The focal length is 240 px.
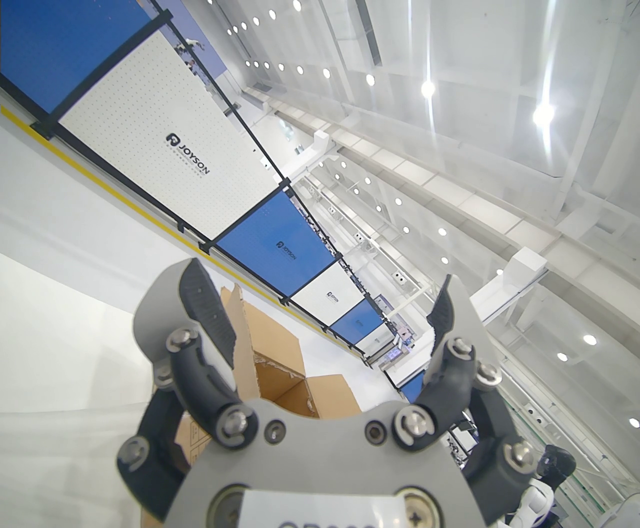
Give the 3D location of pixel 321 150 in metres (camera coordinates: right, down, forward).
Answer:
(-0.166, -4.737, 9.808)

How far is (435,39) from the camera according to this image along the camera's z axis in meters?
6.301

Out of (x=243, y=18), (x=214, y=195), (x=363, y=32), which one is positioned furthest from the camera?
(x=243, y=18)

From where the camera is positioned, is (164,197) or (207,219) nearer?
(164,197)

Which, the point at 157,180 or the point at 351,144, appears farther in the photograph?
the point at 351,144

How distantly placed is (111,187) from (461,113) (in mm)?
9408

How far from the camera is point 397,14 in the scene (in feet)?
20.686

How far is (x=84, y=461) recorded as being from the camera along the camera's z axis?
274mm

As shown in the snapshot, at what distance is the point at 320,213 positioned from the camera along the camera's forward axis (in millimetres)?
10181

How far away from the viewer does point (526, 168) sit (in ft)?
23.890

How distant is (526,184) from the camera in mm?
7514

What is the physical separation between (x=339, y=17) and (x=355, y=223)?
687.1cm

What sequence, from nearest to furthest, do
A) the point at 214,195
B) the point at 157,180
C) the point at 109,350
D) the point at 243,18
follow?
1. the point at 109,350
2. the point at 157,180
3. the point at 214,195
4. the point at 243,18

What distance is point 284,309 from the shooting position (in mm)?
3610

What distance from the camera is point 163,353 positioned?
0.097 m

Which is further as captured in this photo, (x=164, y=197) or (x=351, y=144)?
(x=351, y=144)

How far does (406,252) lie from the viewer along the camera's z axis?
1020.3cm

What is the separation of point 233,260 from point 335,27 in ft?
30.100

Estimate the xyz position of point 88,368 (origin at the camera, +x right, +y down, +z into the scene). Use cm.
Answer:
(-37.7, 16.5, 35.3)

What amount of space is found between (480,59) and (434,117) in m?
2.330

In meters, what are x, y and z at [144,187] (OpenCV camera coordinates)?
(-1.565, -0.669, 1.991)

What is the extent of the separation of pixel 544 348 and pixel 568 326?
157.2cm

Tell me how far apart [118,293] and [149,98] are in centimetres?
143.8
